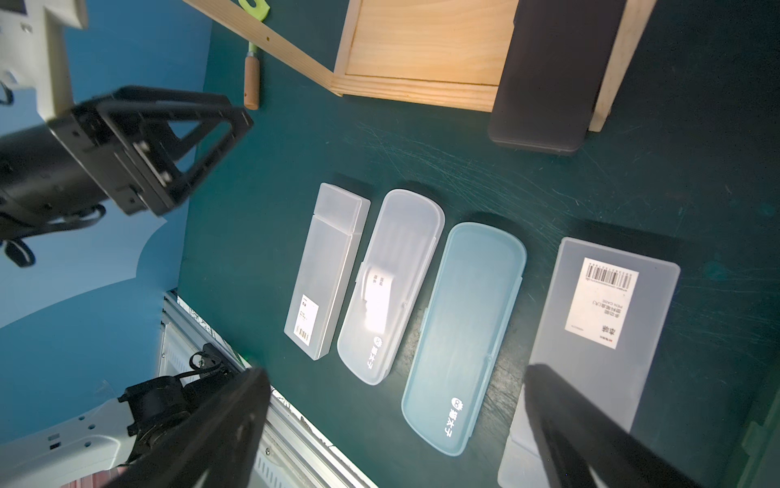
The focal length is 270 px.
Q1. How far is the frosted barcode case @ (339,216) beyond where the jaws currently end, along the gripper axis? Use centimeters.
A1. roughly 26.1 cm

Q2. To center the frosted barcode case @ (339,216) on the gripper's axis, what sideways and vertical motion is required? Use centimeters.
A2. 6.7 cm to the left, 5.3 cm down

